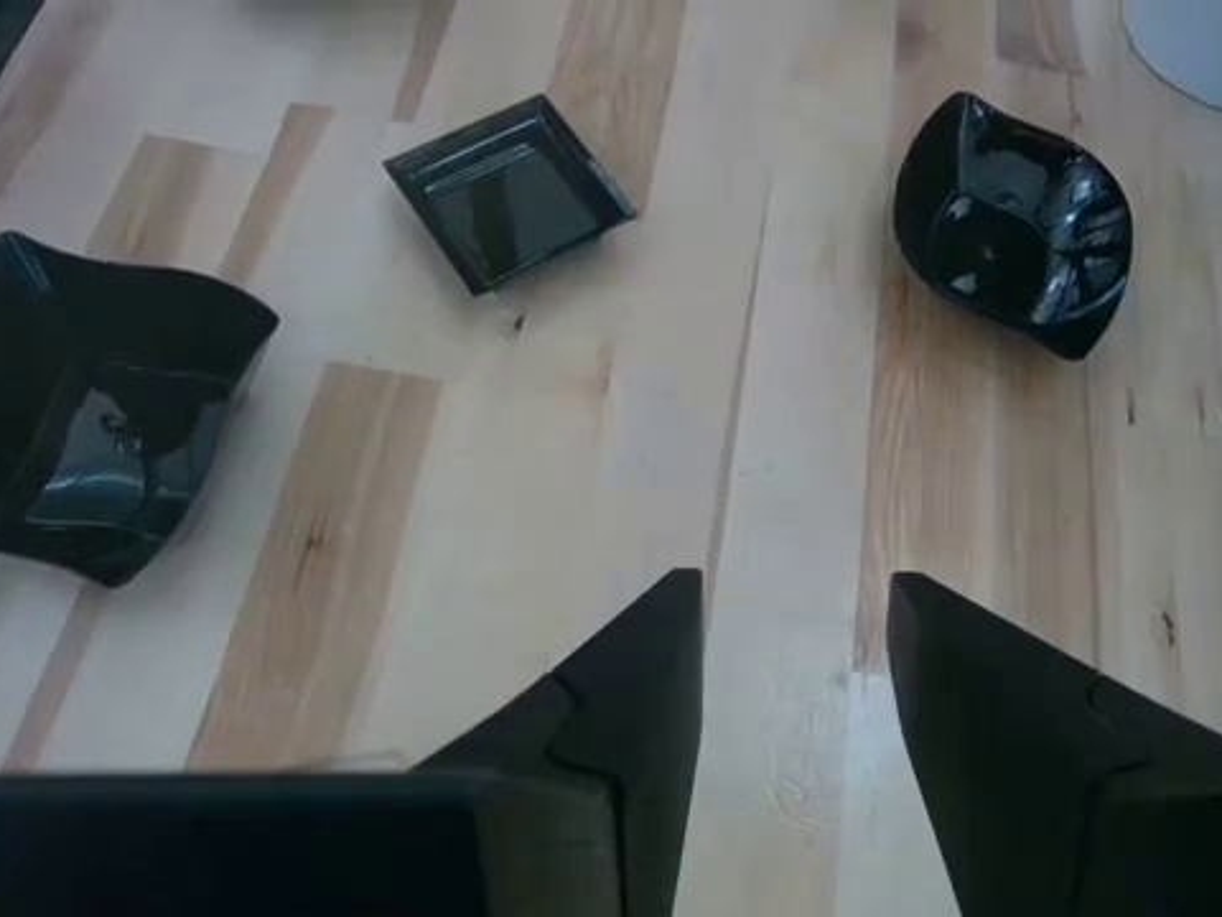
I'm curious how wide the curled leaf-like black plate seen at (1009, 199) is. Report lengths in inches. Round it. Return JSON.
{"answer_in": 3}

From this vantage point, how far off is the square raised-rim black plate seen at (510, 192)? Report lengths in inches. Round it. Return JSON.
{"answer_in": 11}

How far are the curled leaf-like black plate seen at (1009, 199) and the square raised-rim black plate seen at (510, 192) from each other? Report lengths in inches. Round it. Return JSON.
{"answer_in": 7}

